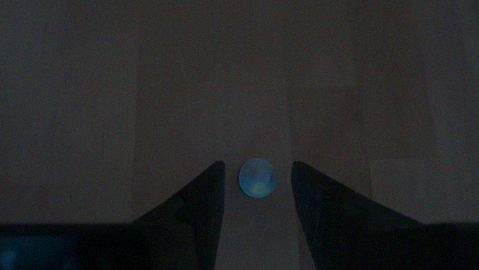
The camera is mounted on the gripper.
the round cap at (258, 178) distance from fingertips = 1.1 in
